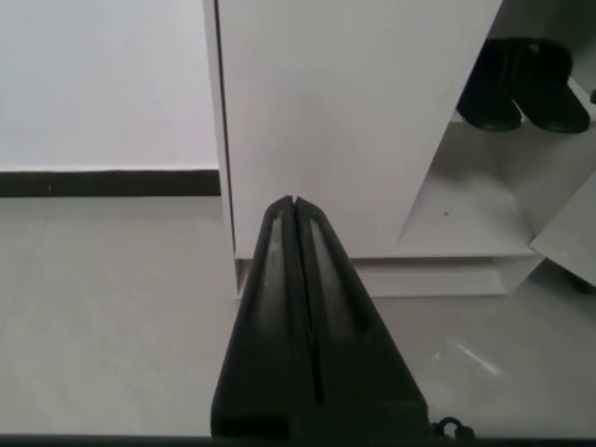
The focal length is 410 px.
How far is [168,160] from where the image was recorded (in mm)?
697

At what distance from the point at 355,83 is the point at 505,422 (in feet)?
1.714

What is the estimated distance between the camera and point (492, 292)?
27.78 inches

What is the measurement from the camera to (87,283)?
2.106 feet

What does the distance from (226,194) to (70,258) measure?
15.42 inches

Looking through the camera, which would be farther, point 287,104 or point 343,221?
point 343,221

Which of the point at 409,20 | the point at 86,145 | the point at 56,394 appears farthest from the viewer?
the point at 86,145

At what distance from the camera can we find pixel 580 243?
542 mm

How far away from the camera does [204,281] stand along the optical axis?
0.667 m

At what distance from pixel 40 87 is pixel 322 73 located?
0.472 m

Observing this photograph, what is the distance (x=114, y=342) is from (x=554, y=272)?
74.8 centimetres

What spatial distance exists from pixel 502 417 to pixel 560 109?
418 millimetres

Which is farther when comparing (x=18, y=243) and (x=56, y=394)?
(x=18, y=243)

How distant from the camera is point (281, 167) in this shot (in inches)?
16.83

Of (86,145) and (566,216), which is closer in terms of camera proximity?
(566,216)

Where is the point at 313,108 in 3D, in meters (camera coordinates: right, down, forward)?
(0.013, -0.105, 0.377)

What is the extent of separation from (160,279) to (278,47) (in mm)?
459

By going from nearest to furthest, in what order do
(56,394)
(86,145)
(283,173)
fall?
(283,173), (56,394), (86,145)

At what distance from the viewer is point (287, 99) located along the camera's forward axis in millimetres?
366

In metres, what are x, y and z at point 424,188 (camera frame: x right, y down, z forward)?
(0.191, -0.054, 0.645)

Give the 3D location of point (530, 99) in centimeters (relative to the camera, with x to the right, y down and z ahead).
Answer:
(26.0, -13.9, 48.0)

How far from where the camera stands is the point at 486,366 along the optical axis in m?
0.639

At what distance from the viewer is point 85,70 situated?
22.24 inches
